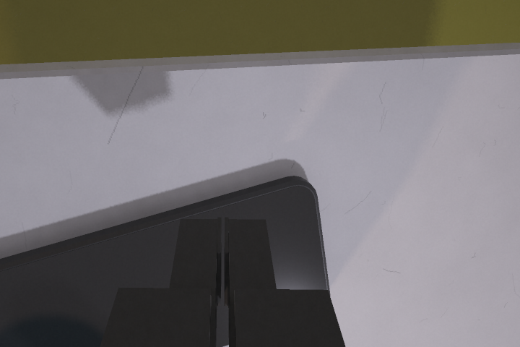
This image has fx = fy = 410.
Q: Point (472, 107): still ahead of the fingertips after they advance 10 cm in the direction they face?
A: no
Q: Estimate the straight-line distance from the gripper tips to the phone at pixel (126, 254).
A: Around 5.2 cm, I'd say.
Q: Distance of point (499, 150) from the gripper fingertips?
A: The gap is 14.8 cm.
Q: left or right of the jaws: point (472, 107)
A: Hmm, right.
